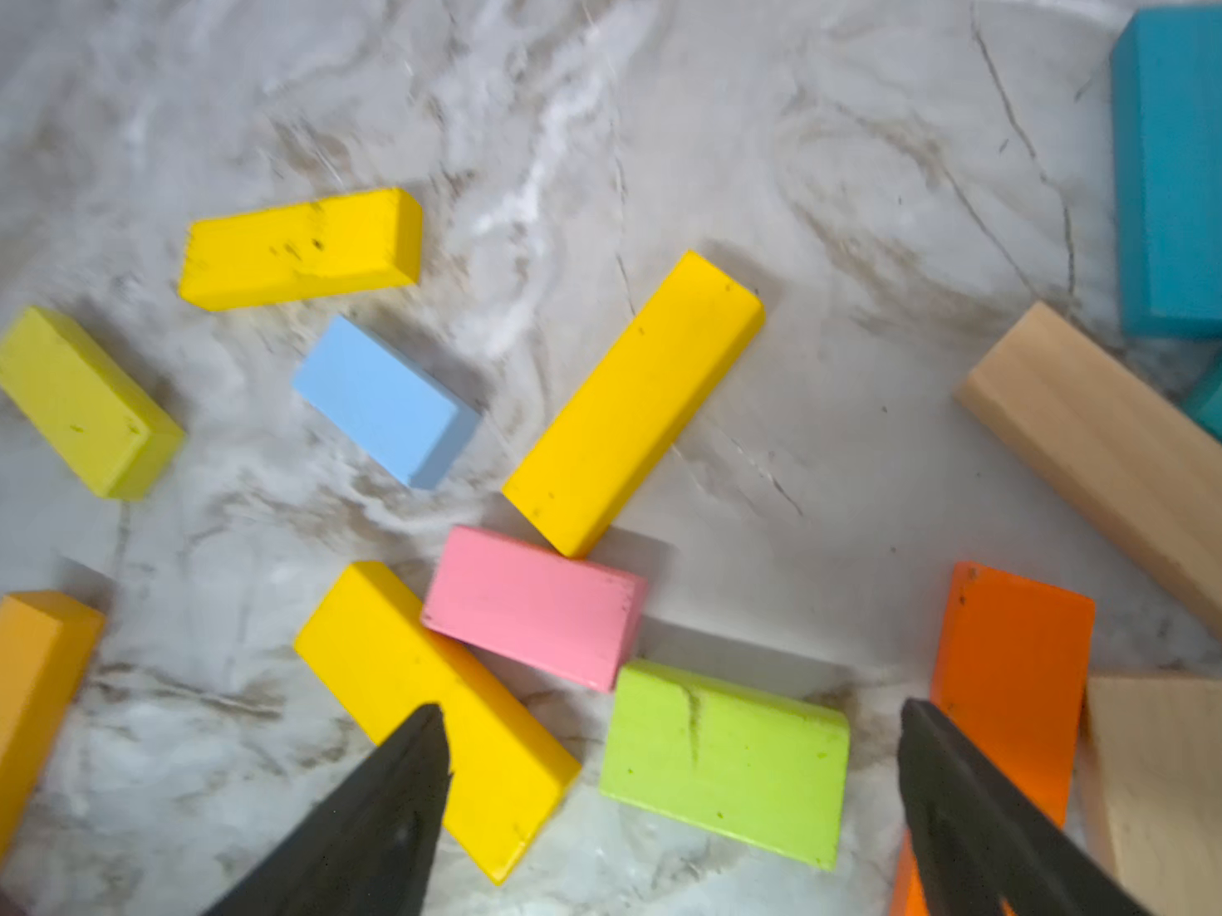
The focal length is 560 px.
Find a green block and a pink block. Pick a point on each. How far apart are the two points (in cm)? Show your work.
Green block: pixel (728, 758), depth ≈ 14.1 cm
Pink block: pixel (547, 609), depth ≈ 15.6 cm
Offset in the image plane ≈ 5.8 cm
Depth offset = 15.6 - 14.1 = 1.5 cm
Straight-line distance = sqrt(offset in the image plane^2 + depth offset^2) = sqrt(5.8^2 + 1.5^2) = 6.0 cm
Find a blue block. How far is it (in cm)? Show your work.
Position in the image: (1199, 260)
Edges: (1187, 7), (1204, 337)
Size in the image = sqrt((1204 - 1187)^2 + (337 - 7)^2) = 330 px
Physical size ≈ 9.0 cm
Distance from the camera = focal length * physical size / size in the image = 560 * 9.0 / 330 = 15.3 cm
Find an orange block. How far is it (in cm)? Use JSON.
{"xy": [1017, 627], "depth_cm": 13.4}
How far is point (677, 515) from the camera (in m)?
0.17
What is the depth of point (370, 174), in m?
0.22
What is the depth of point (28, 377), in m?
0.21
